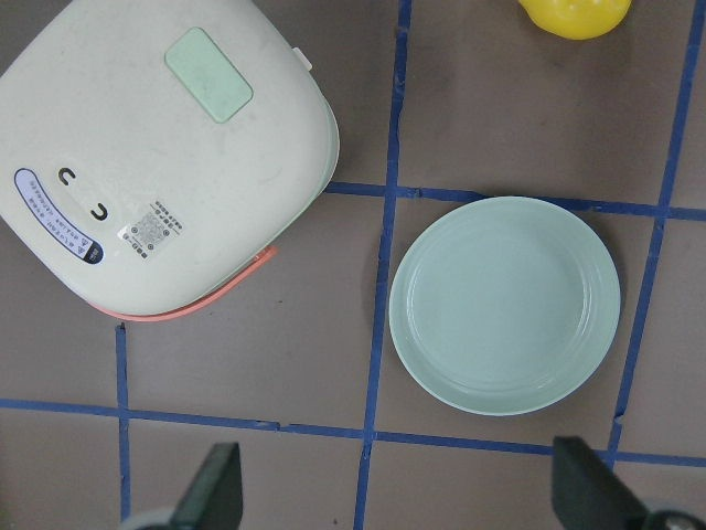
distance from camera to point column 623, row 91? 42.7 cm
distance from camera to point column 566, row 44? 42.1 cm
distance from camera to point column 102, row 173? 27.2 cm
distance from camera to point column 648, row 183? 44.3 cm
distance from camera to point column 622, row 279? 46.2 cm
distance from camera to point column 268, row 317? 48.5 cm
